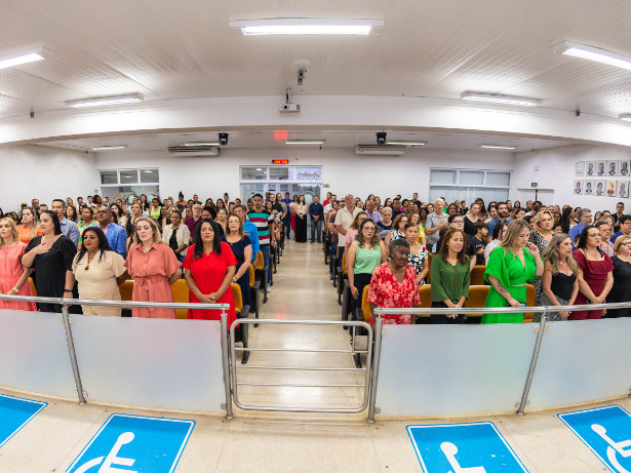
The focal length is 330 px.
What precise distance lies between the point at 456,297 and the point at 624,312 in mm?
2058

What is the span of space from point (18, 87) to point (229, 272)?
16.8 feet

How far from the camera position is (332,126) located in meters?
6.45

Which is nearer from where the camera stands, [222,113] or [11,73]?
[11,73]

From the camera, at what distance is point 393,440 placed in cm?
261

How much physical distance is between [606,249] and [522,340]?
8.84ft

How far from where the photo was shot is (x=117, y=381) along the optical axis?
2.73 meters

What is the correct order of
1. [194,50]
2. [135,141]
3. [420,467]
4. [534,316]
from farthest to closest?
[135,141], [194,50], [534,316], [420,467]

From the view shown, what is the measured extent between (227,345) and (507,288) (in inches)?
109

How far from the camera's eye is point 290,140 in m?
11.3

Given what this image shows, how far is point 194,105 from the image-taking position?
20.2 feet

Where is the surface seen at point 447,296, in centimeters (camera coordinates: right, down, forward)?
(129, 60, 339)

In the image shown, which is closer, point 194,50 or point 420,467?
point 420,467

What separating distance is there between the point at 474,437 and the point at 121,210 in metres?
8.25

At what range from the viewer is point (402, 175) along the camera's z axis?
1381 centimetres

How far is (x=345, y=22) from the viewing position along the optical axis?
11.0 ft

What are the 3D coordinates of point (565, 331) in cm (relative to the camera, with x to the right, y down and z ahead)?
(205, 79, 288)

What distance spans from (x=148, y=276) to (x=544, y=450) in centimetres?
363

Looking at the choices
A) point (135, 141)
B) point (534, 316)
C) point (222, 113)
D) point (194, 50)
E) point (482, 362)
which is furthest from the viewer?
point (135, 141)

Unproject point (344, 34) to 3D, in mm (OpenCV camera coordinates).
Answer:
(290, -2211, 3708)

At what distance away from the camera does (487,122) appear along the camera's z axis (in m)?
6.80

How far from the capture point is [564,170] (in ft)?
40.5

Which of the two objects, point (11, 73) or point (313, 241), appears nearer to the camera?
point (11, 73)
